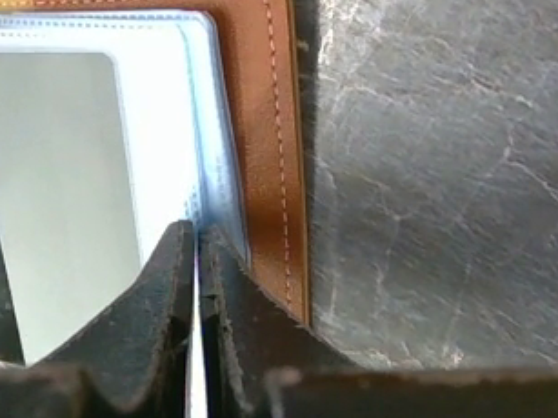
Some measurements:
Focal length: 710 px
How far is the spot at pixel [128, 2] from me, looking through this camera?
5.6 in

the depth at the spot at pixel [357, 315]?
5.9 in

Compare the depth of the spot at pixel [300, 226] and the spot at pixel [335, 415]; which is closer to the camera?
the spot at pixel [335, 415]

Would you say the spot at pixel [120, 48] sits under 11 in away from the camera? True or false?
true

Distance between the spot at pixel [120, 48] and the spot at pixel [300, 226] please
2.0 in

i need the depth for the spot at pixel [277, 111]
5.5 in

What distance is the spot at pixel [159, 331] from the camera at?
3.5 in

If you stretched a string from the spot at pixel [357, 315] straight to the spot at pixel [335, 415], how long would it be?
4.6 in

